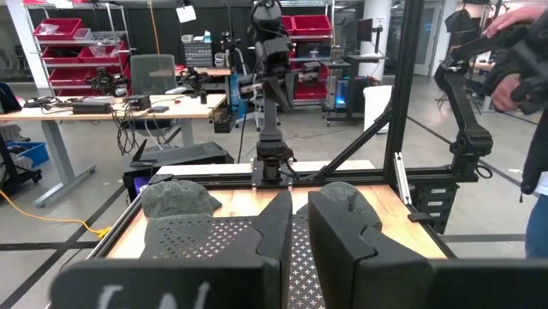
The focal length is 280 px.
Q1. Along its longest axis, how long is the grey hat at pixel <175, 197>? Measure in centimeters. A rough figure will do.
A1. 18cm

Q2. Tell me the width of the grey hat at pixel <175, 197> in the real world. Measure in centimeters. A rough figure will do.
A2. 9cm

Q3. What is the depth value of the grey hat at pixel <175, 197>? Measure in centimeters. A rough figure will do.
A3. 67cm

